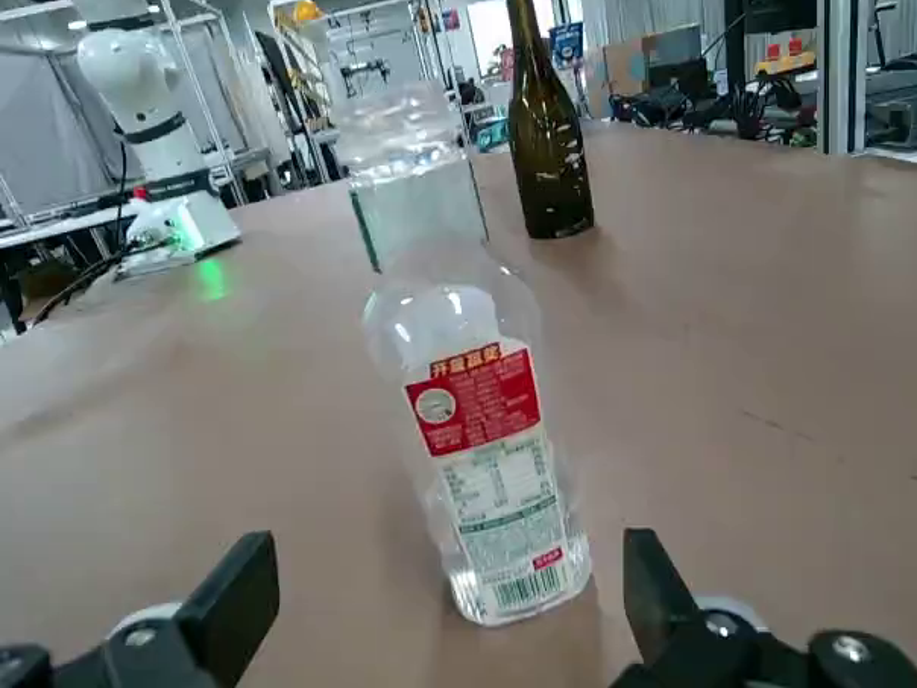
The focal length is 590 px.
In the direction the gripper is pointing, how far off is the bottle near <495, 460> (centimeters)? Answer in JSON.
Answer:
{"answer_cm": 3.9}
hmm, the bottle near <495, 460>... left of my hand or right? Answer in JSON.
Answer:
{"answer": "right"}
